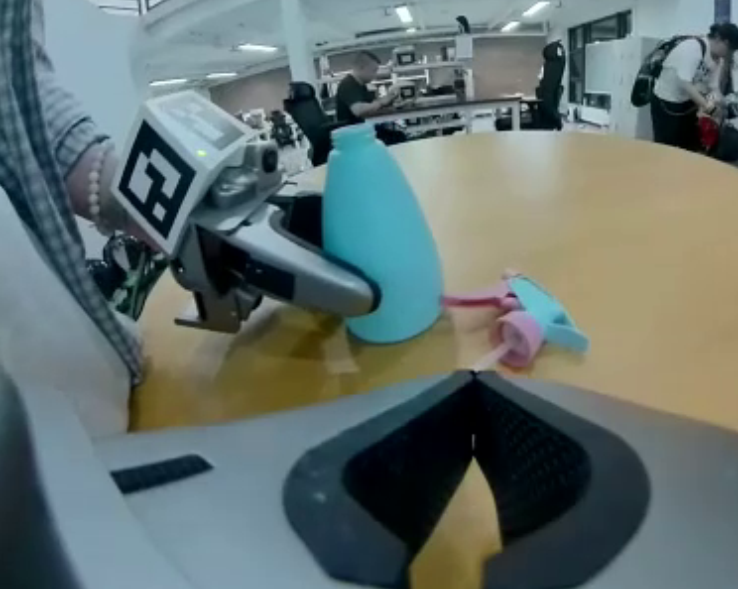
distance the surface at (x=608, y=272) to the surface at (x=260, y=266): 26.5 cm
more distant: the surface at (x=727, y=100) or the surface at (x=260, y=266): The surface at (x=727, y=100)
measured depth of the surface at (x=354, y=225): 17.6 cm
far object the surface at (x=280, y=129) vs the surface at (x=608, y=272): The surface at (x=280, y=129)
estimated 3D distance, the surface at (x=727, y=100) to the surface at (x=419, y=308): 419.0 cm
